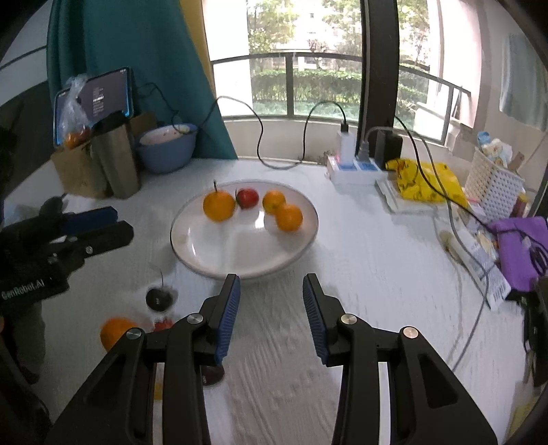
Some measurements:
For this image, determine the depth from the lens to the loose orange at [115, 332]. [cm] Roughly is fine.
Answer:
12 cm.
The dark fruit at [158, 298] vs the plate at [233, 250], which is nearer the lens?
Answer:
That's the dark fruit.
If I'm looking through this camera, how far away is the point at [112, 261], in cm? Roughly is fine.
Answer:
Somewhere near 23 cm.
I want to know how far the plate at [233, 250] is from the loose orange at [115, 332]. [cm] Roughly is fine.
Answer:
Somewhere around 16 cm.
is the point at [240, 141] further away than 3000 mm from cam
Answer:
nope
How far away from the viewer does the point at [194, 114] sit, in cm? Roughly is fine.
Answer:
The camera is 39 cm from the point at [194, 114].
